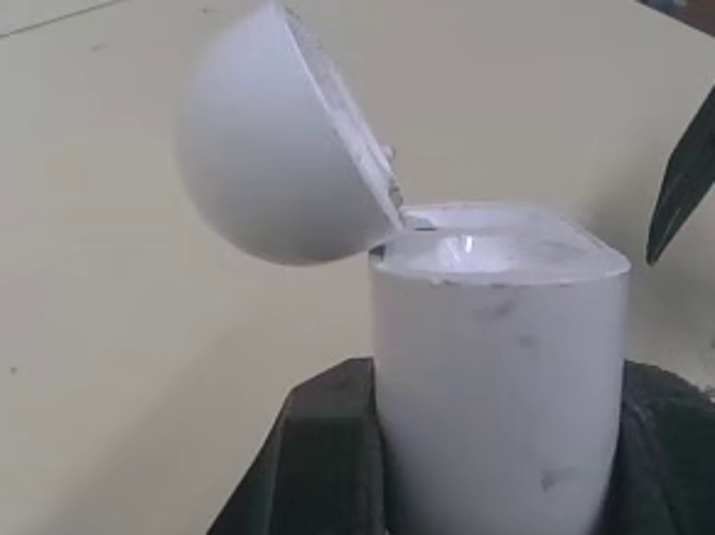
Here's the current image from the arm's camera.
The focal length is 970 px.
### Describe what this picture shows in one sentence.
A small white container with its rounded, hinged lid flipped open is held between dark gripper fingers above a pale surface.

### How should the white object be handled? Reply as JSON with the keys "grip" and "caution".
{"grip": "hold the body gently by its sides", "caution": "avoid forcing or pulling on the hinged part"}

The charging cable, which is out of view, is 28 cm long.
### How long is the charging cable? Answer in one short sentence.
The charging cable is 28 cm long.

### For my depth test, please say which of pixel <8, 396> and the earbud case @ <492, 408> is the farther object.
pixel <8, 396>

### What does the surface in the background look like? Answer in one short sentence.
It is a plain, cream-coloured surface with a few small marks.

